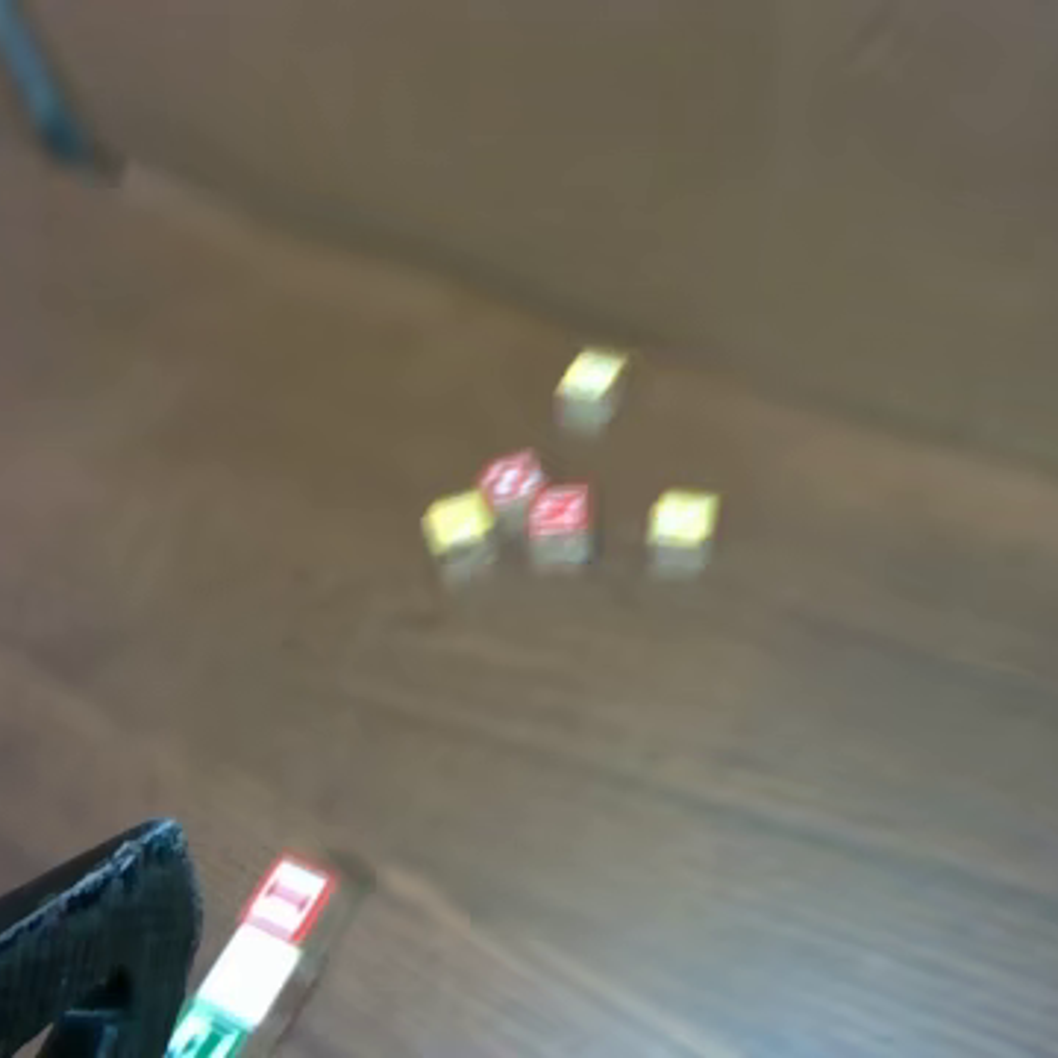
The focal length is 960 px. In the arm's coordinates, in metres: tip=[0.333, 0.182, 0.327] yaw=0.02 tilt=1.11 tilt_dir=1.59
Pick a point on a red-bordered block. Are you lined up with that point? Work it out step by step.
Red-bordered block: pixel (283, 912)
Spot straight below the gripper: below the picture
Error right in the picture ≈ -0.156 m
Error up in the picture ≈ 0.090 m
Picture right, in the arm's axes = (cos(yaw), sin(yaw)) = (cos(0.02), sin(0.02)) = (1.000, 0.020)
Picture up, in the arm's axes = (-sin(yaw), cos(yaw)) = (-0.020, 1.000)
Move = error right * picture right + error up * picture up = -0.156 * (1.000, 0.020) + 0.090 * (-0.020, 1.000) = (-0.158, 0.087) m
New position = tip + move = (0.333, 0.182) + (-0.158, 0.087) = (0.175, 0.269) m
Length of the move = sqrt((-0.158)^2 + 0.087^2) = 0.180 m
Lined up (within 0.02 m)? 0.180 >= 0.02, so no
